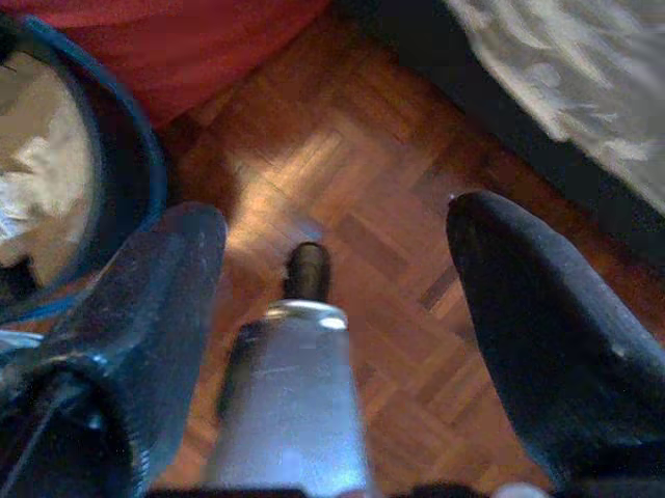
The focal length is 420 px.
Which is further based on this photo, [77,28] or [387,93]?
[387,93]

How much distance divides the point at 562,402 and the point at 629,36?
369mm

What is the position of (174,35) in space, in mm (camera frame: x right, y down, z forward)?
(-164, -221, 441)

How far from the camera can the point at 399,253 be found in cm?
65.2

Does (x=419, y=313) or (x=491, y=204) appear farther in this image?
(x=419, y=313)

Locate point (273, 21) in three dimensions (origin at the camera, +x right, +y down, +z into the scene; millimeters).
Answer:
(-68, -279, 519)

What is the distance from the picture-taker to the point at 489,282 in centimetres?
8.2

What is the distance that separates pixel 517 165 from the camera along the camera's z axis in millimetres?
641

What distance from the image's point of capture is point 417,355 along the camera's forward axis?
2.185ft

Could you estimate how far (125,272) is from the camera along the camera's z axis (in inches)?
2.55

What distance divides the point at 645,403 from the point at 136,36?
0.490m

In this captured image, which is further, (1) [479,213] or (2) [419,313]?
(2) [419,313]

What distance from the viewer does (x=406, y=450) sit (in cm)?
68.1

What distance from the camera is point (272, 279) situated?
65.8cm

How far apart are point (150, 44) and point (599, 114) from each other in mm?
465

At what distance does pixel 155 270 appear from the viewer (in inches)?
2.59

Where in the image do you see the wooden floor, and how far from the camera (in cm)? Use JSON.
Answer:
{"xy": [353, 135], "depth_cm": 63.4}

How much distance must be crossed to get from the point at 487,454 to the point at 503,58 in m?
0.603
